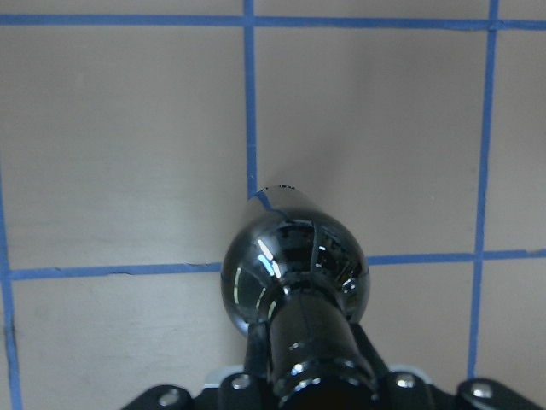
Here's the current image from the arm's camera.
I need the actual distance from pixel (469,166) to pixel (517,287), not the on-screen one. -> Roughly 0.146 m.
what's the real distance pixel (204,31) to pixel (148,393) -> Roughly 0.339 m.
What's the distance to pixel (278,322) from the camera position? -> About 0.144 m.
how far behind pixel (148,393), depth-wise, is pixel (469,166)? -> That's about 0.300 m.
